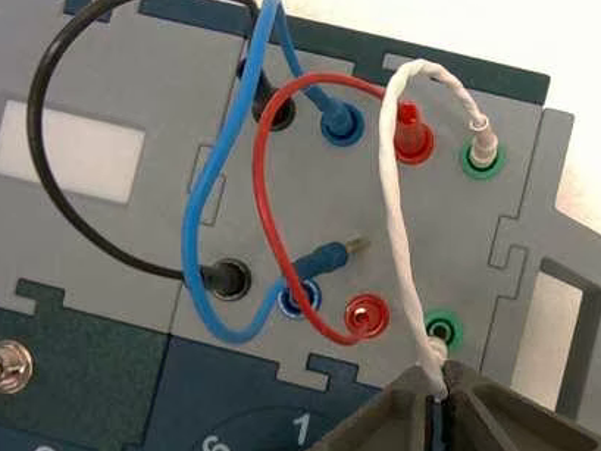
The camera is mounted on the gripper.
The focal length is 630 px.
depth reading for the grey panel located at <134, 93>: 21.9cm
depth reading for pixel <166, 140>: 21.5cm
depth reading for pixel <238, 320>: 20.4cm
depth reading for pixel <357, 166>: 20.1cm
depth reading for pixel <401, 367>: 19.2cm
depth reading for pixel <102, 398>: 21.0cm
